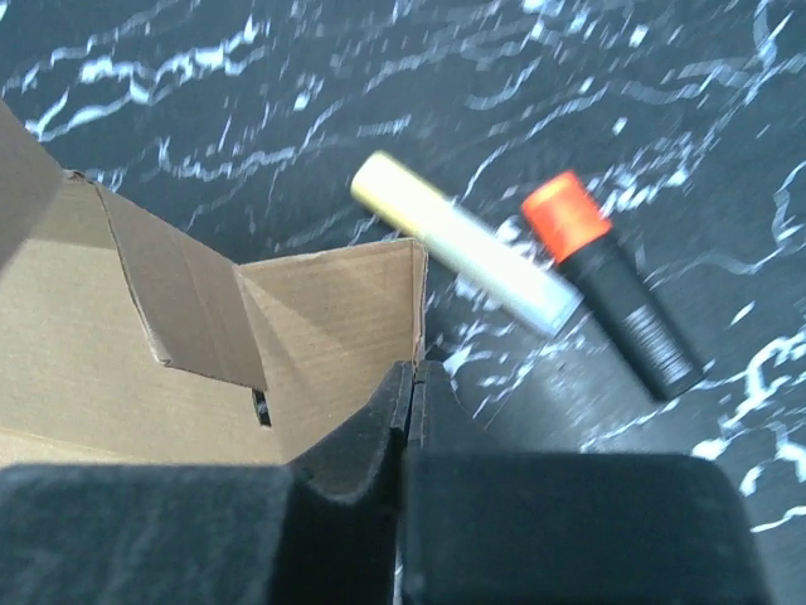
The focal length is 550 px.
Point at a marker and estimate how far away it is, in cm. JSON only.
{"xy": [574, 232], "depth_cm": 23.6}
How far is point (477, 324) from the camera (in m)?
0.250
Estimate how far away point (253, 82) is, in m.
0.294
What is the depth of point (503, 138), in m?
0.266
